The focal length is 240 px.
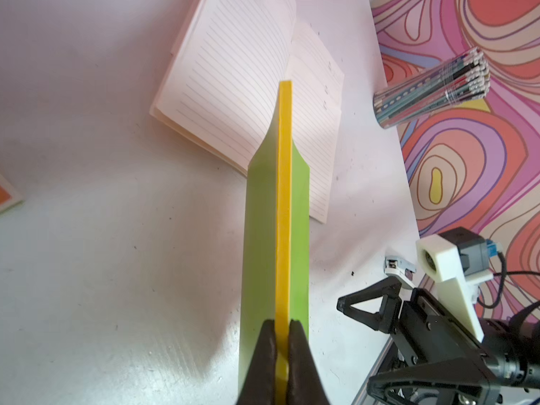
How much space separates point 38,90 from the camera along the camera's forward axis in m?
0.18

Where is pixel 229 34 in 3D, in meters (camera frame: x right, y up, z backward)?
(-0.042, 0.163, -0.249)

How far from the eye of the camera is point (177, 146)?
0.24m

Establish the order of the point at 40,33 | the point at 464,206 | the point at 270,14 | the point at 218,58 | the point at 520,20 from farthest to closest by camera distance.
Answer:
the point at 464,206 > the point at 520,20 > the point at 270,14 > the point at 218,58 > the point at 40,33

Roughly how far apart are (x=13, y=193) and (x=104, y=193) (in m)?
0.05

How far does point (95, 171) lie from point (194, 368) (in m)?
0.18

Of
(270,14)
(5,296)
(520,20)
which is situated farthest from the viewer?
(520,20)

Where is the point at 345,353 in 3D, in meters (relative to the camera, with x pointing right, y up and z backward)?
(0.119, -0.222, -0.375)

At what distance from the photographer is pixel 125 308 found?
199mm

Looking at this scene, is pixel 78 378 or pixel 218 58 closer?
pixel 78 378

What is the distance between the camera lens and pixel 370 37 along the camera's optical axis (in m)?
0.55

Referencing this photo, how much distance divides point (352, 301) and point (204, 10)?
324 millimetres

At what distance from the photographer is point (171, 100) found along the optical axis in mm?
199

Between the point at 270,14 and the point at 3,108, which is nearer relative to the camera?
the point at 3,108

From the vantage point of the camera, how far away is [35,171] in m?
0.17

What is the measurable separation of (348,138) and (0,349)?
46.8cm

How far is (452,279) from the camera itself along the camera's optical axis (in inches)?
8.23

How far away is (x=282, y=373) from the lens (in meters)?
0.08

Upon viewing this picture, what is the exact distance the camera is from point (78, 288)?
0.594ft

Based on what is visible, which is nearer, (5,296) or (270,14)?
(5,296)

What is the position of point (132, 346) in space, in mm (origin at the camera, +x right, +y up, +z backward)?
(-110, -109, -199)

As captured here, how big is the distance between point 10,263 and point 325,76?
43.0 centimetres

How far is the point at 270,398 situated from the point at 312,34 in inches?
17.84
